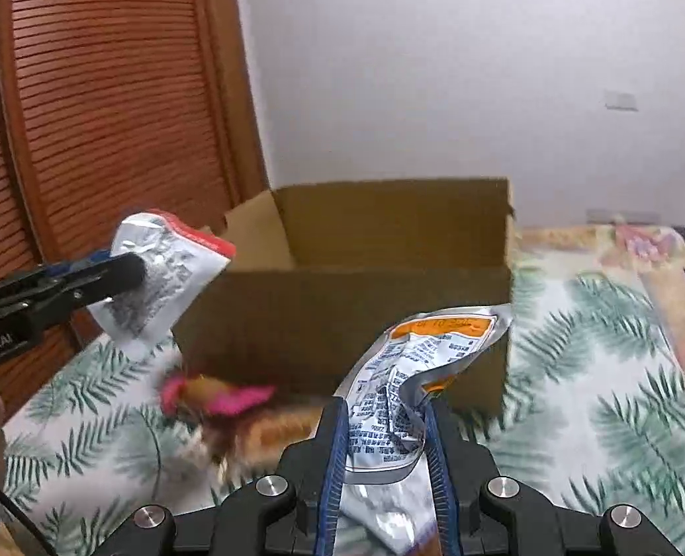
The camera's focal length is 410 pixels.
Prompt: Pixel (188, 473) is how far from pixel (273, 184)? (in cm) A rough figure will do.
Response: 233 centimeters

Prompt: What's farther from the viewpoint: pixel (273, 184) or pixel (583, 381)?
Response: pixel (273, 184)

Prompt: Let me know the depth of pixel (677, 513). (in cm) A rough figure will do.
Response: 16 centimeters

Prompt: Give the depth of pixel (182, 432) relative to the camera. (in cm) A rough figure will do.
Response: 32 centimeters

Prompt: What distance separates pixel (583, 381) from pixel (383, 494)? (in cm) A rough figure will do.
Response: 19 centimeters

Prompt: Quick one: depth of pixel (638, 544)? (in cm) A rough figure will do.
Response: 5 centimeters

